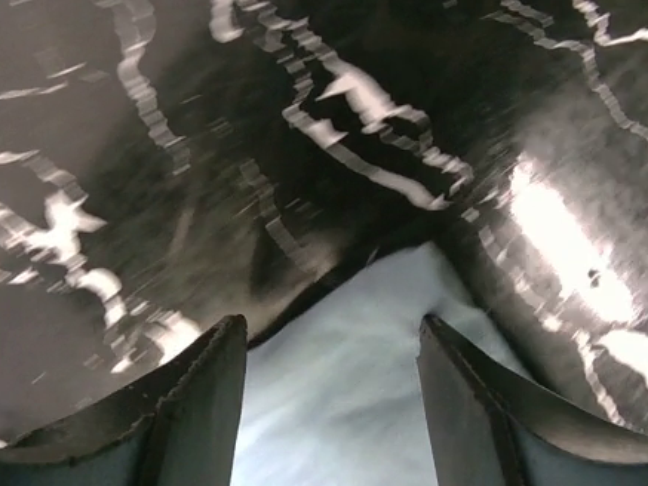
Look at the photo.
Does point (83,227) or point (605,185) sit farther from the camera?
Answer:
point (83,227)
What is the depth value of point (513,22)? [centimetres] Just the number.
Answer:
12.3
How distant is point (516,11) from point (622,300)? [centimetres] Just the number.
Answer:
7.6
Pick the farther one: point (516,11) or point (160,218).
Answer:
point (160,218)
In the actual world, point (605,185) is how far from point (160,218)? [centimetres] Just the number.
Answer:
11.1
I need the actual distance from point (83,227) to point (513,22), not the on-screen one. [centimetres] Just the number.
Answer:
11.9
